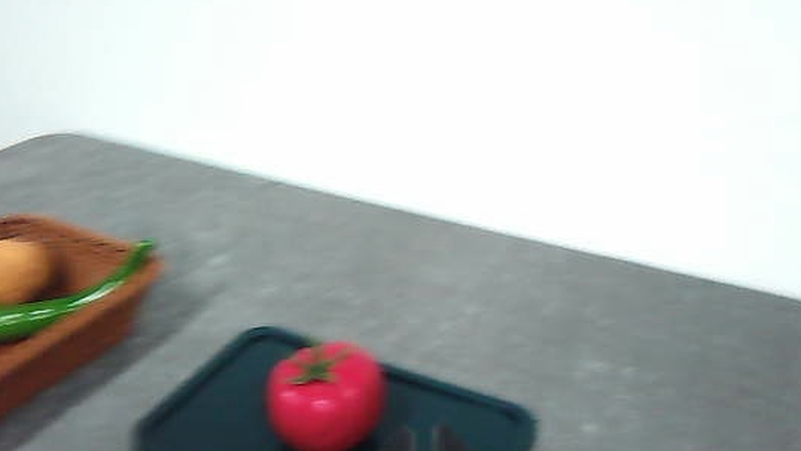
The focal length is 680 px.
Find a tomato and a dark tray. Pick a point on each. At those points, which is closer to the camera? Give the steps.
Tomato: at (325, 392), depth ≈ 45.7 cm
Dark tray: at (210, 431), depth ≈ 50.6 cm
Compare the depths: 45.7 < 50.6
Answer: tomato
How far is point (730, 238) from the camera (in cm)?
69.3
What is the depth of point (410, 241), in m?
0.766
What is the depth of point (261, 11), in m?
0.778
